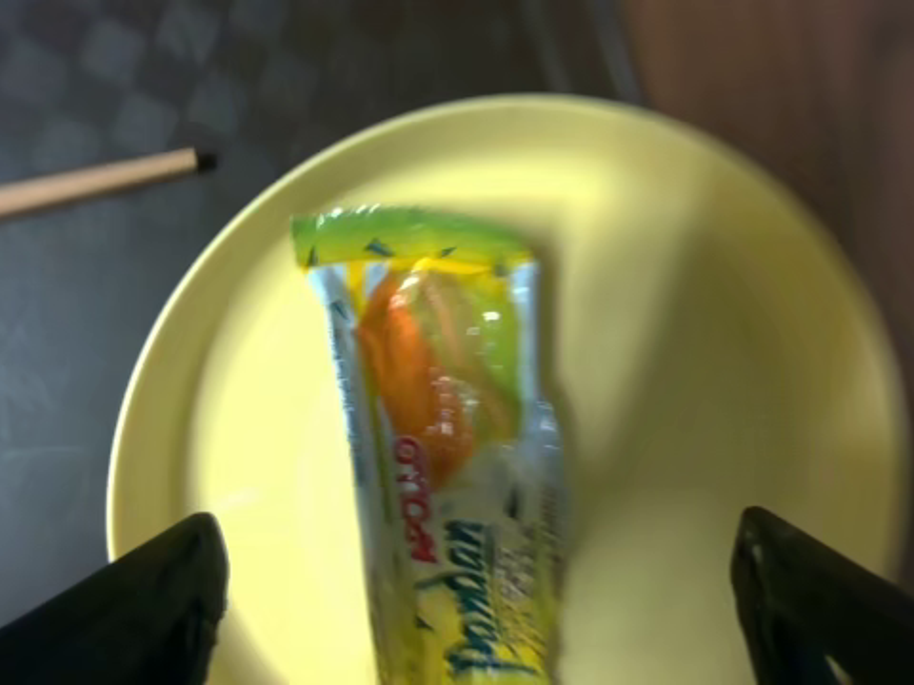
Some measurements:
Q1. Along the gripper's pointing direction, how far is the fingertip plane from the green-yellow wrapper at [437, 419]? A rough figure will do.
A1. approximately 2in

